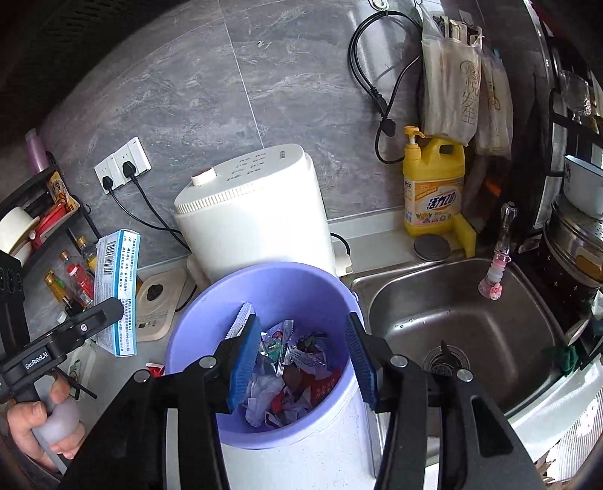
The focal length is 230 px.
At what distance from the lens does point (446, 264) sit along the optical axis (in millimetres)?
407

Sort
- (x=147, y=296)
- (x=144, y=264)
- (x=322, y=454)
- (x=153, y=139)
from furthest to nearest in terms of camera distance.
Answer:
(x=144, y=264) > (x=147, y=296) > (x=153, y=139) > (x=322, y=454)

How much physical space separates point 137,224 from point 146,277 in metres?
0.18

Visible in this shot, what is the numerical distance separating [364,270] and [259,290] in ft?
0.81

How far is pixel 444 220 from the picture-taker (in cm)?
43.6

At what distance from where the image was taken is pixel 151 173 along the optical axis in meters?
0.42

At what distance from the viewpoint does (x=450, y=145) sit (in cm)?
35.6

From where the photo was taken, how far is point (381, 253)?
475 mm

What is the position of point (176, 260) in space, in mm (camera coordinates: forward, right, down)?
(575, -346, 5)

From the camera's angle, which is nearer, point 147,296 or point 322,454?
point 322,454

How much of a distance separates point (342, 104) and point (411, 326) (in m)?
0.50

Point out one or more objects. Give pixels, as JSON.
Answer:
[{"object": "red wrapper", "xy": [324, 388]}]

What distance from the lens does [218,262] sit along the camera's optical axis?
28.7cm

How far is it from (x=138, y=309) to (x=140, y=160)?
0.37 metres

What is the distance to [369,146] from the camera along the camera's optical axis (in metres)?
0.42

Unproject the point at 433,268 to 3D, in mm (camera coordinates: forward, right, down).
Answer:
(413, 266, 20)

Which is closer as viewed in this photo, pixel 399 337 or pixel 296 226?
pixel 296 226

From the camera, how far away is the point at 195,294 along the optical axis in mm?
507
